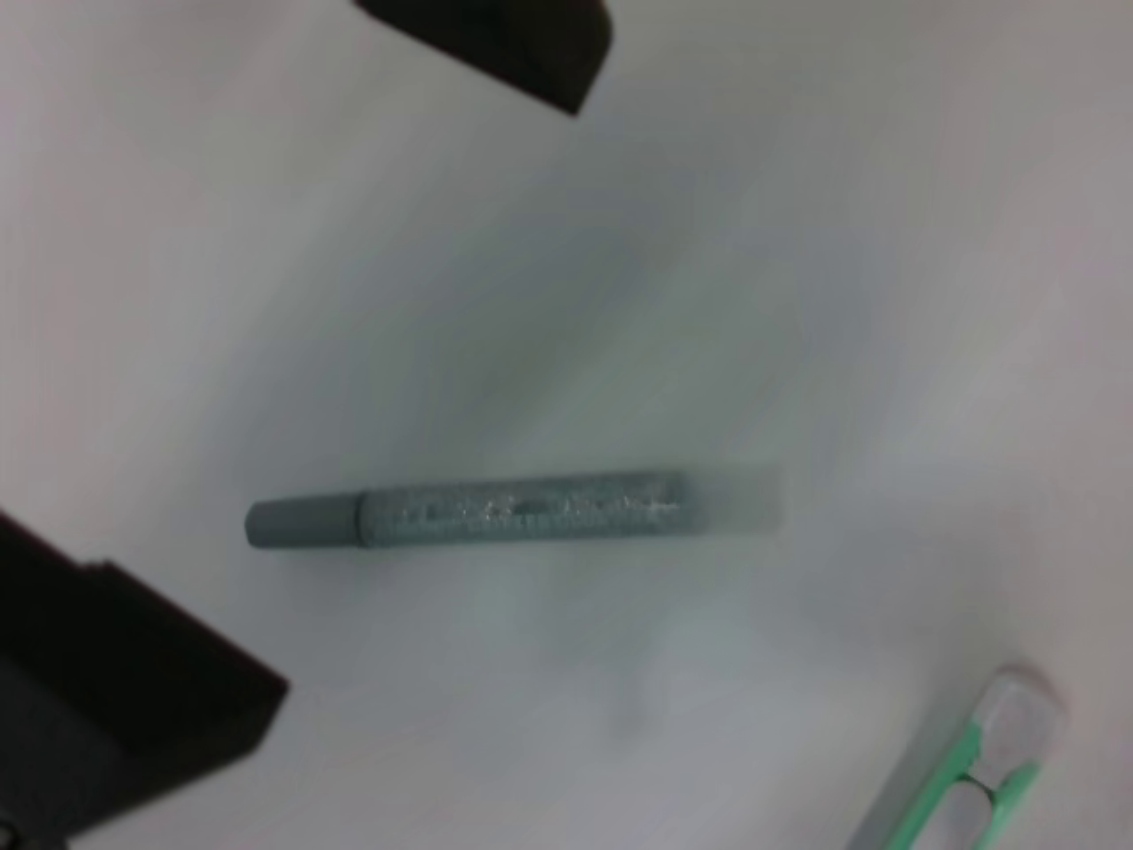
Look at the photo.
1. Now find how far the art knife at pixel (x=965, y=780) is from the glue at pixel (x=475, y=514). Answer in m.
0.115 meters
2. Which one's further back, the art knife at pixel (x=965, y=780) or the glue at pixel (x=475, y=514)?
The glue
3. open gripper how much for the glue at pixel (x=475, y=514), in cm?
1.4 centimeters
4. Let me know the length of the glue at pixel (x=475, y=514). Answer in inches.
5.2 inches
